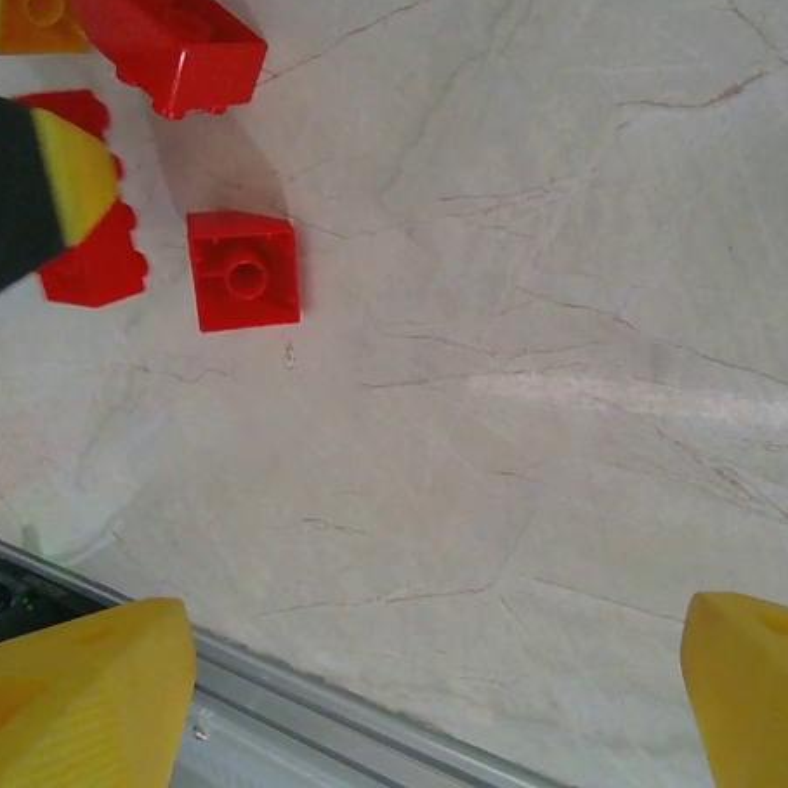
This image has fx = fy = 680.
From the camera's view, which side of the gripper is the long red brick at (165,28) on, right or left? Return JSON.
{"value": "left"}
To set a sponge in the opposite half of the image from the small red square brick at (243,273), should the robot put it in the right or left half? Return JSON.
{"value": "right"}
